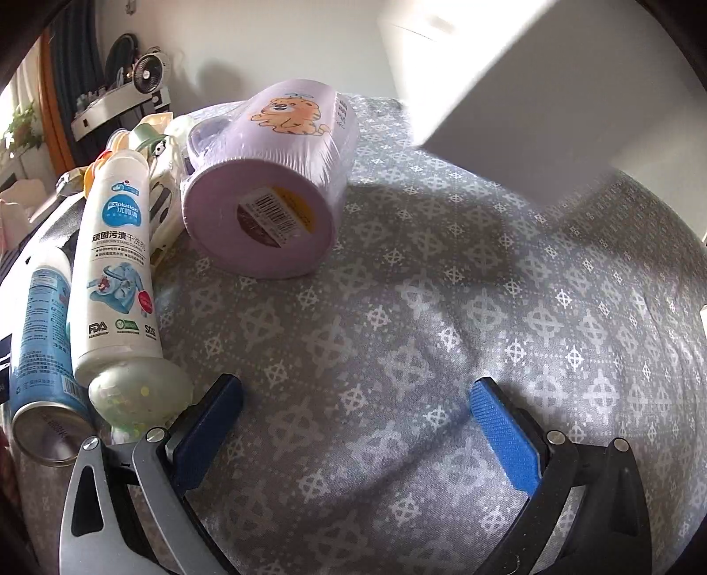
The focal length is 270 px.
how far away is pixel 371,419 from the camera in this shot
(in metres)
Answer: approximately 0.091 m
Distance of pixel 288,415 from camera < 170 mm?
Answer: yep
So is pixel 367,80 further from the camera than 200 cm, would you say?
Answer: nope
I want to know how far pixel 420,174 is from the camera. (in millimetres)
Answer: approximately 188 mm
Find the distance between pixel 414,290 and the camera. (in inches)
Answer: approximately 4.8 in
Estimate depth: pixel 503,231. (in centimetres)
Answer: approximately 14.6 cm
